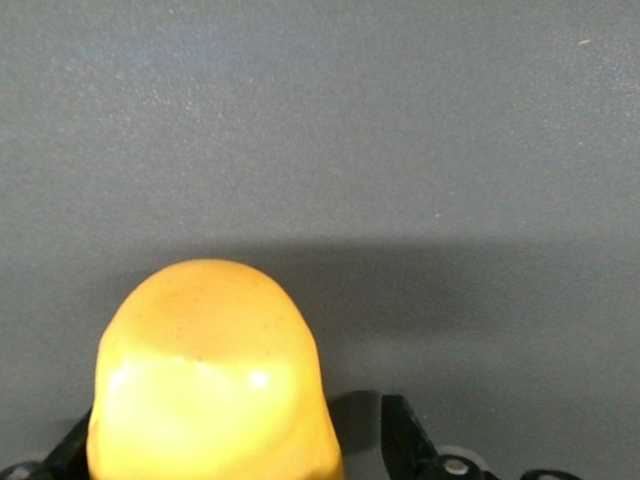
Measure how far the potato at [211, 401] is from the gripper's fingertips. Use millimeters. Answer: 69 millimeters
